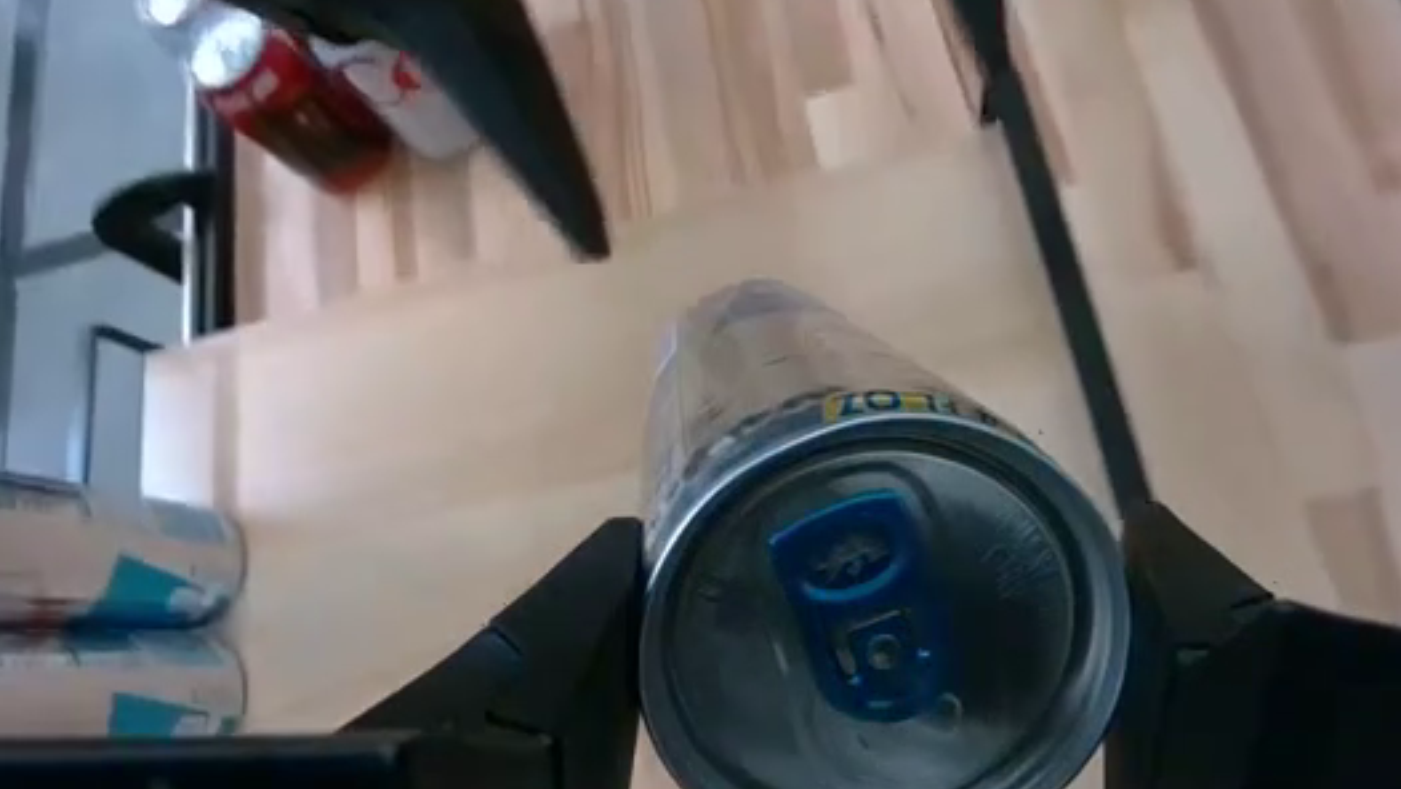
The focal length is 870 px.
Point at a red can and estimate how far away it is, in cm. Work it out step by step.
Position in the image: (286, 105)
Edges: (256, 140), (319, 68)
Size in pixels = sqrt((319 - 256)^2 + (140 - 68)^2) = 96 px
Actual size ≈ 5.9 cm
Depth = focal length * actual size / size in pixels = 870 * 5.9 / 96 = 53.5 cm
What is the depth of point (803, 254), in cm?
34.1
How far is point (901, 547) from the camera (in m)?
0.09
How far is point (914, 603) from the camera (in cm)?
8.6
